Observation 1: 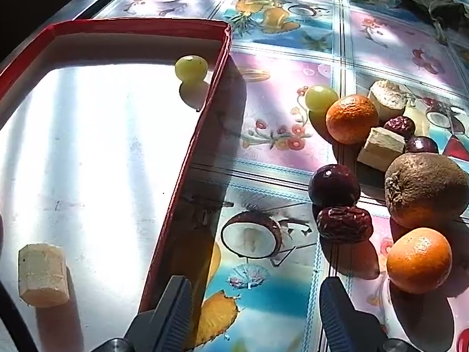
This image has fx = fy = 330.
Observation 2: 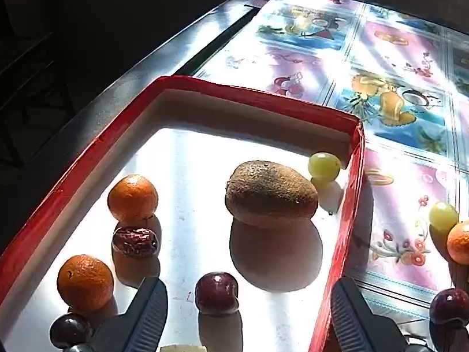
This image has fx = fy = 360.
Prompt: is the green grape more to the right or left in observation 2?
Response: right

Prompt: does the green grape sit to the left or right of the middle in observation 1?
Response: right

